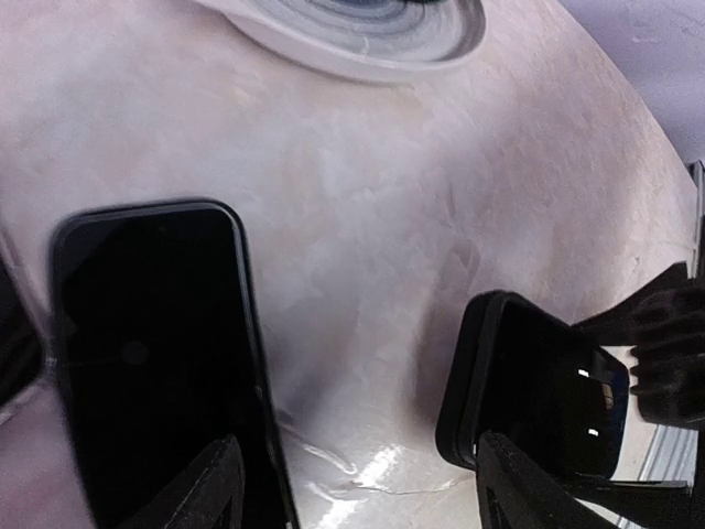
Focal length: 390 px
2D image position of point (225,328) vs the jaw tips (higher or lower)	higher
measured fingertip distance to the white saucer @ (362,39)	19.7 centimetres
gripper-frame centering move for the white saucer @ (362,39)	right 0.5 centimetres, then up 11.5 centimetres
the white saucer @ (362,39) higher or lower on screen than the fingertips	higher
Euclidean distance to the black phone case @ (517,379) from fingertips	7.9 centimetres
